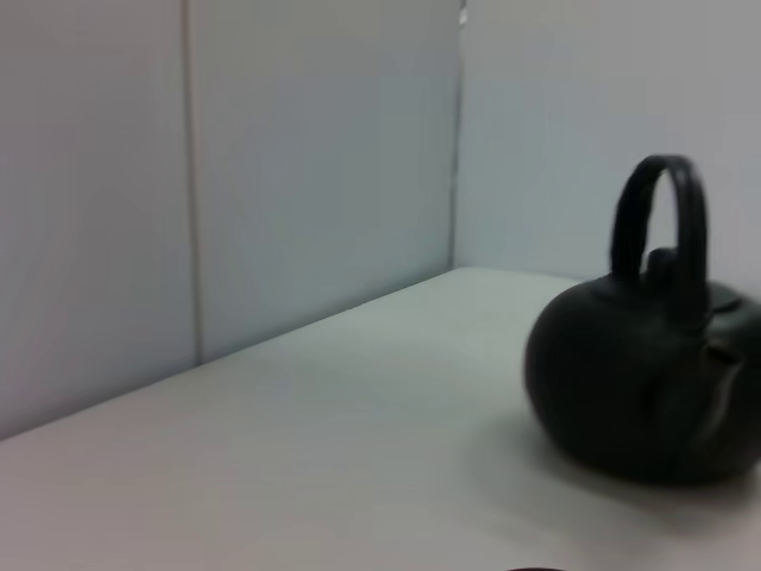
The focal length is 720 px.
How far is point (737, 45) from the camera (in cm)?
66.9
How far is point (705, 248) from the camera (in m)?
0.325
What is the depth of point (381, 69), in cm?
67.6
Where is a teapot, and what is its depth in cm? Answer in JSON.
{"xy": [648, 386], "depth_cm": 32.2}
